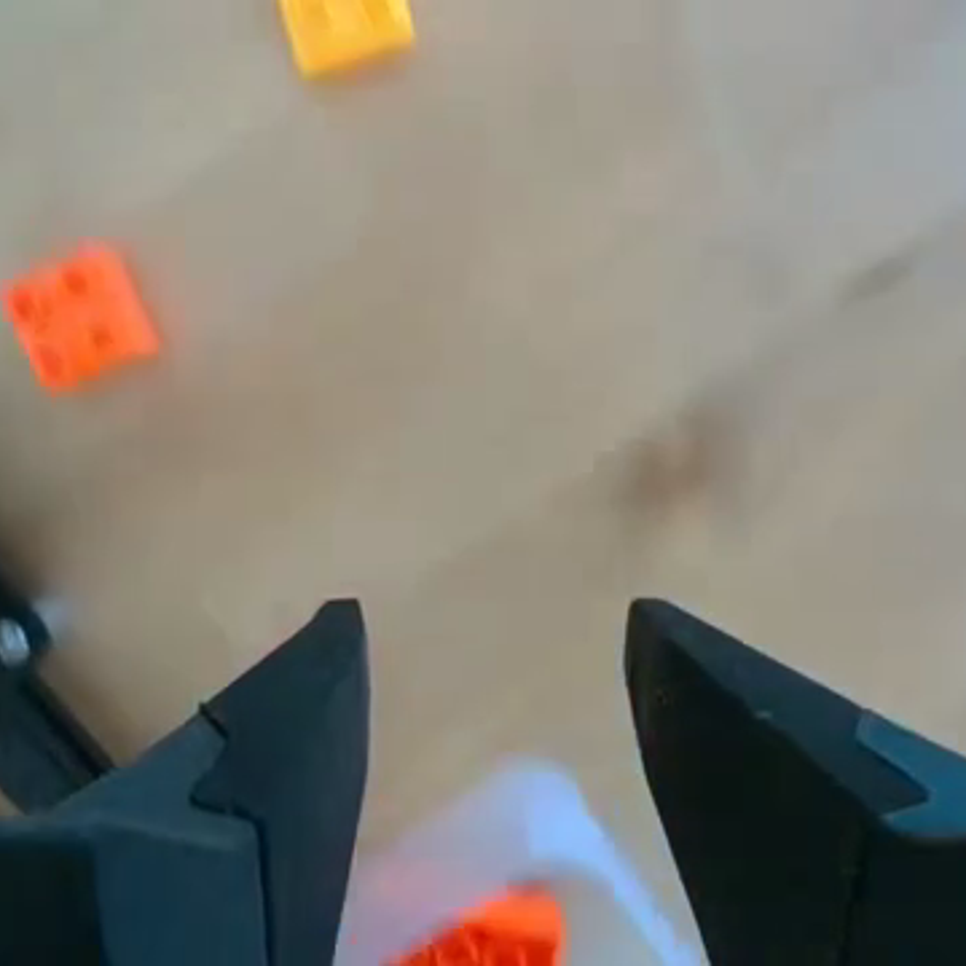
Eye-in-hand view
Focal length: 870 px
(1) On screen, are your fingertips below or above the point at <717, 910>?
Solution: above
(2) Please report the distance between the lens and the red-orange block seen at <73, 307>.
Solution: 9.7 in
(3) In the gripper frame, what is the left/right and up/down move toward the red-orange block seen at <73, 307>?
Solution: left: 4.1 in, then up: 0.8 in
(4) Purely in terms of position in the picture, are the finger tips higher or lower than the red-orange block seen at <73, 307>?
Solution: lower
